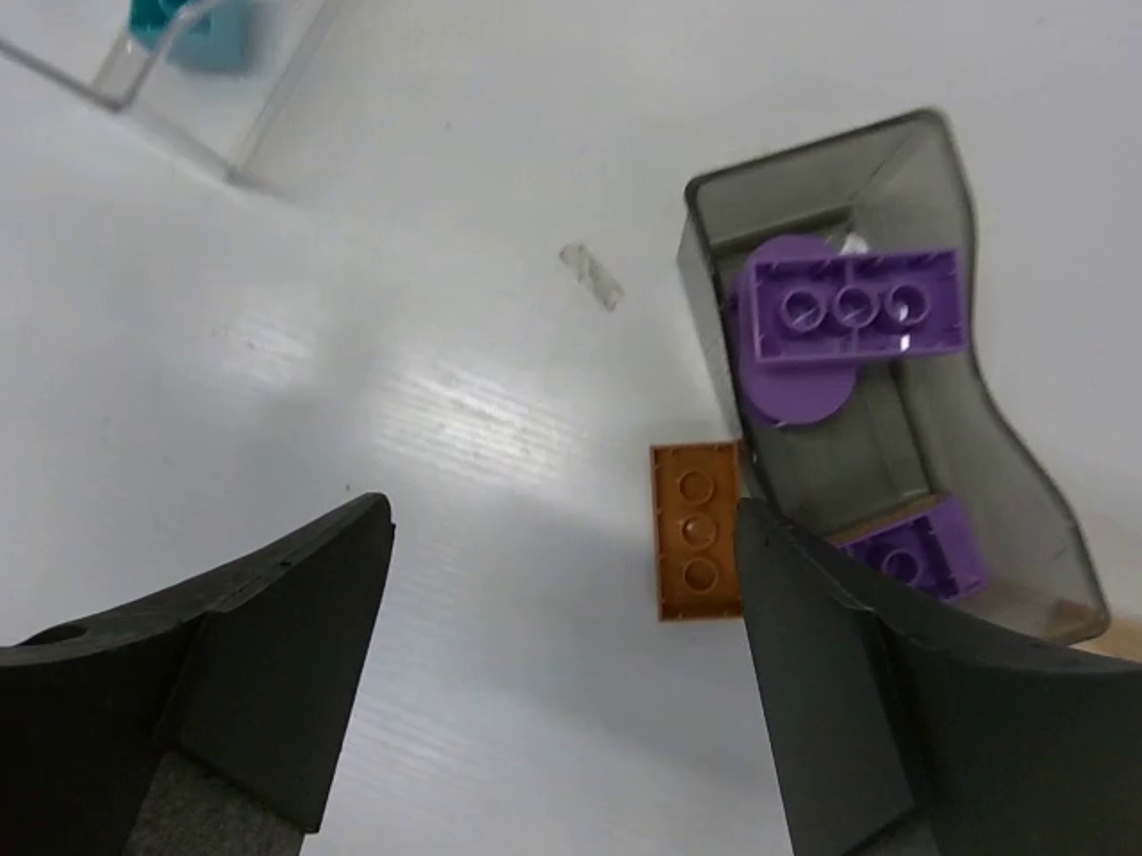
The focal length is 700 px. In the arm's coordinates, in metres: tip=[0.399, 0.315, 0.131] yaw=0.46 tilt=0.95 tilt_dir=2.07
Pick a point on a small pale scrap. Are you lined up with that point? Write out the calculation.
Small pale scrap: at (577, 257)
Going straight down, the gripper lands at: (590, 497)
Gap right in the image ≈ -0.005 m
Gap up in the image ≈ 0.092 m
Image right, in the arm's axes = (cos(yaw), sin(yaw)) = (cos(0.46), sin(0.46)) = (0.896, 0.444)
Image up, in the arm's axes = (-sin(yaw), cos(yaw)) = (-0.444, 0.896)
Move = gap right × image right + gap up × image up = -0.005 × (0.896, 0.444) + 0.092 × (-0.444, 0.896) = (-0.045, 0.080) m
Goal = tip + move = (0.399, 0.315) + (-0.045, 0.080) = (0.354, 0.395) m
Length of the move = √((-0.045)² + 0.080²) = 0.092 m
Lined up (within 0.02 m)? 0.092 ≥ 0.02, so no
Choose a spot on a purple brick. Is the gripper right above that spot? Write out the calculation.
Purple brick: at (850, 311)
Going straight down, the gripper lands at: (590, 497)
Gap right in the image ≈ 0.082 m
Gap up in the image ≈ 0.058 m
Image right, in the arm's axes = (cos(yaw), sin(yaw)) = (cos(0.46), sin(0.46)) = (0.896, 0.444)
Image up, in the arm's axes = (-sin(yaw), cos(yaw)) = (-0.444, 0.896)
Move = gap right × image right + gap up × image up = 0.082 × (0.896, 0.444) + 0.058 × (-0.444, 0.896) = (0.048, 0.088) m
Goal = tip + move = (0.399, 0.315) + (0.048, 0.088) = (0.447, 0.403) m
Length of the move = √(0.048² + 0.088²) = 0.100 m
Lined up (within 0.02 m)? 0.100 ≥ 0.02, so no
